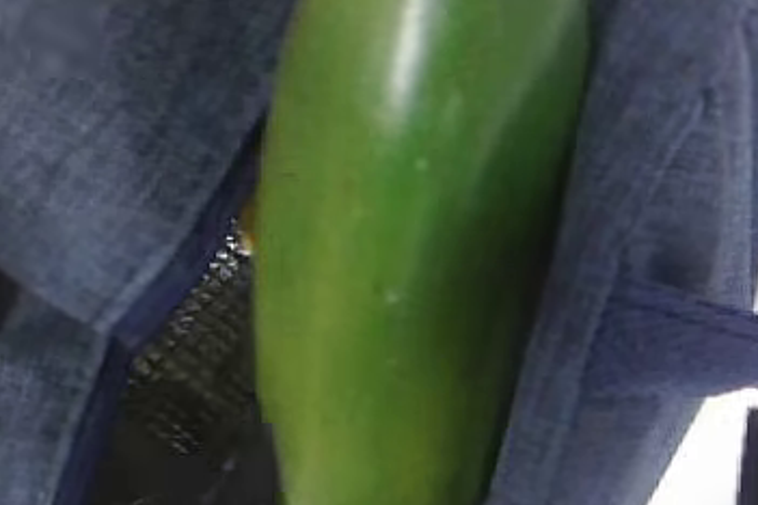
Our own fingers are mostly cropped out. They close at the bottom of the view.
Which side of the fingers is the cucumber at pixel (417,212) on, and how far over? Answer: Left by 1.1 cm
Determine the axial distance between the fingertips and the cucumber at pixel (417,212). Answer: 3.2 cm
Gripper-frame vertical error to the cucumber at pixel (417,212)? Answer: Up by 2.4 cm
